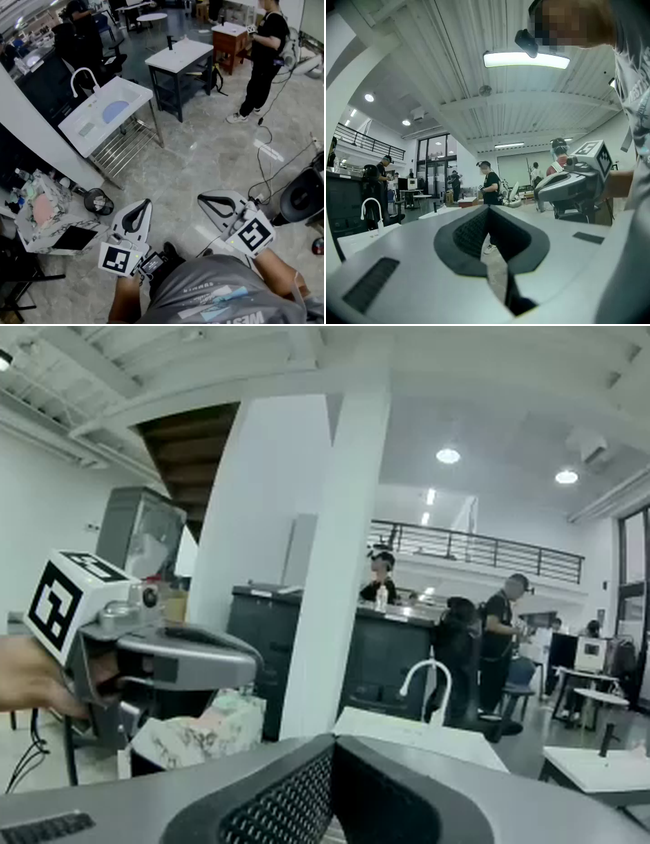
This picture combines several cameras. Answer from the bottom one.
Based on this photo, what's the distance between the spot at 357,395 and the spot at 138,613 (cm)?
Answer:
roughly 151.0 cm
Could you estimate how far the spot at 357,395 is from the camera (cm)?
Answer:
roughly 127.1 cm
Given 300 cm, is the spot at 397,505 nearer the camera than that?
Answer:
nope
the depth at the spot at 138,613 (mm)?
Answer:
roughly 198 mm
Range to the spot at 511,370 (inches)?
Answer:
roughly 43.4 in
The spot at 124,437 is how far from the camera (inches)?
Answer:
roughly 91.2 in
